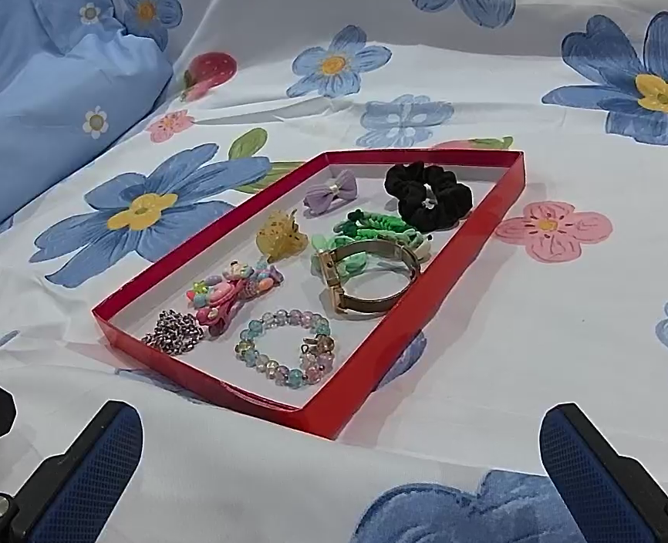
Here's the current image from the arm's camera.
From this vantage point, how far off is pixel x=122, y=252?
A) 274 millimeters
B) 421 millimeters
B
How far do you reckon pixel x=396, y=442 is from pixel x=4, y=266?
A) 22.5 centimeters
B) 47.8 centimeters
B
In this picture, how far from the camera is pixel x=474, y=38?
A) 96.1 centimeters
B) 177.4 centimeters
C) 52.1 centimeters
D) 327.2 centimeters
C
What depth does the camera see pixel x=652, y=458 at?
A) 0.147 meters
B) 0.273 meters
A
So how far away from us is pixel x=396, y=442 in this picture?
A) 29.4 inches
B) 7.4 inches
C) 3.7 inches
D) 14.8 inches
B
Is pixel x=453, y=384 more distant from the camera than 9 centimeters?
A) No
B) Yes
B
